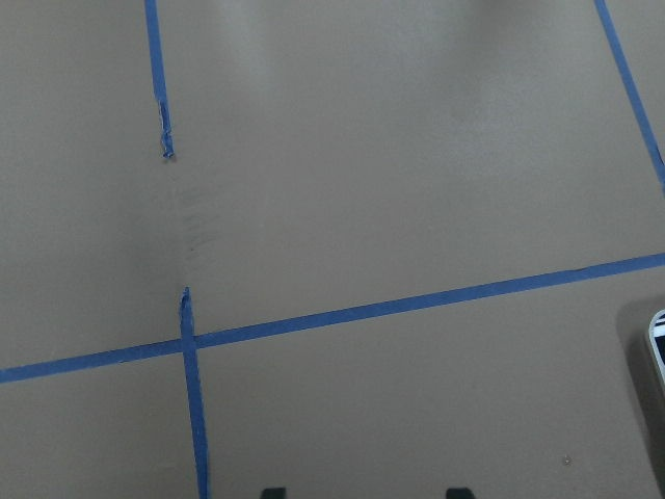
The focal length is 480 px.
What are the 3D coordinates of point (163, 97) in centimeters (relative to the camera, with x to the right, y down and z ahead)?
(-14.1, -12.9, 40.3)

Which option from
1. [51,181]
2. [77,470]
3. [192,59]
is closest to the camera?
[77,470]

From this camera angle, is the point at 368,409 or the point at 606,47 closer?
the point at 368,409

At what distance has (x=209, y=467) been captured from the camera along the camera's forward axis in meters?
0.34

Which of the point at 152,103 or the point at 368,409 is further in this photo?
the point at 152,103

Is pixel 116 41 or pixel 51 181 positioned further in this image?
pixel 116 41

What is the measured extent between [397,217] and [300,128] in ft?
0.36

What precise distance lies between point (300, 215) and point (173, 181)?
0.349 ft

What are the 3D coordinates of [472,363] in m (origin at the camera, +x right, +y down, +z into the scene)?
(0.105, 0.083, 0.363)

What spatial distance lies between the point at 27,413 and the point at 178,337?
0.12 meters

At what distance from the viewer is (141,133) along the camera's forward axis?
0.40 metres

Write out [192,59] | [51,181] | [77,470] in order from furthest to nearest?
[192,59], [51,181], [77,470]

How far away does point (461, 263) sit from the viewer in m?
0.38

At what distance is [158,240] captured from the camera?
0.38m

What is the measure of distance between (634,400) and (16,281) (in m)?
0.47

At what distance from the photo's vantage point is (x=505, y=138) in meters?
0.41

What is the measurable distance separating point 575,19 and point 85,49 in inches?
16.93

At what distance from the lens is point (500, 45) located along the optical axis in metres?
0.42

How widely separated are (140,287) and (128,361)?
5.5 cm

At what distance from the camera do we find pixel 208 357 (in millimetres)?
359

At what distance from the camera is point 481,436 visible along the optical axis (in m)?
0.35

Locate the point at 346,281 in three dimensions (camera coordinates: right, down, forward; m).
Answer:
(0.010, 0.022, 0.374)

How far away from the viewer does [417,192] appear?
39.2 centimetres
